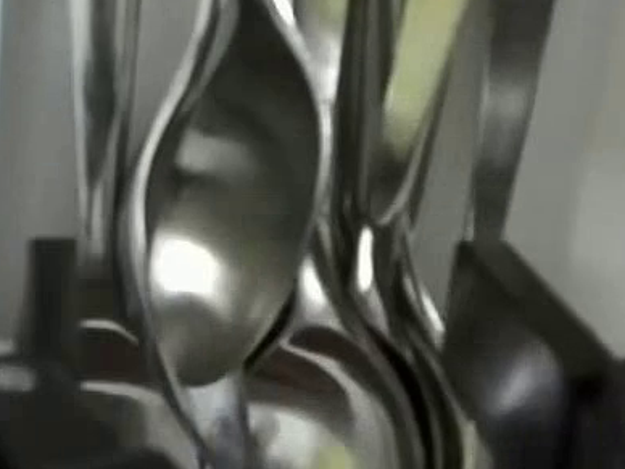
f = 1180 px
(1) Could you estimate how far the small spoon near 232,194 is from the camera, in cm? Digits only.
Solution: 19.8
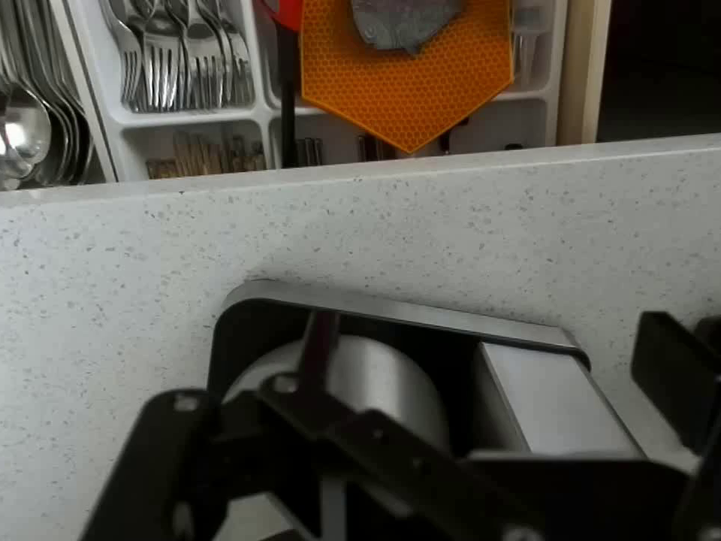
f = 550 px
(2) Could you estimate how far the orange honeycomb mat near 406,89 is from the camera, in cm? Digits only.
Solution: 43.6
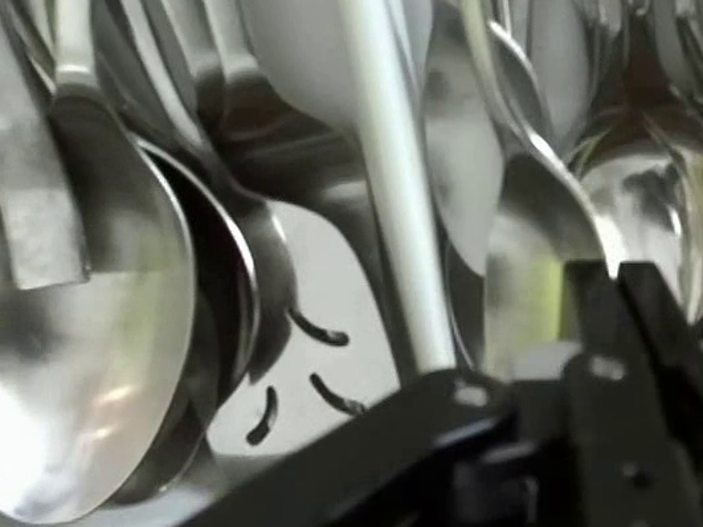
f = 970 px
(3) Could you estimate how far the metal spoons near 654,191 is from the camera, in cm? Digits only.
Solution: 23.1
